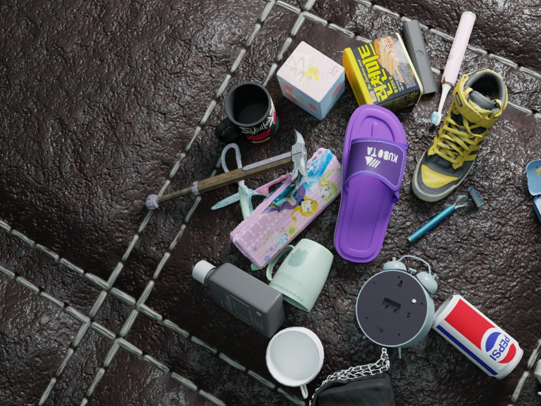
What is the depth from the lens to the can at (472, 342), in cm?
83.1
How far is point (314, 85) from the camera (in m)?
0.891
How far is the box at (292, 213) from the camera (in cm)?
91.1
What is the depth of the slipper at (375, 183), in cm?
85.3
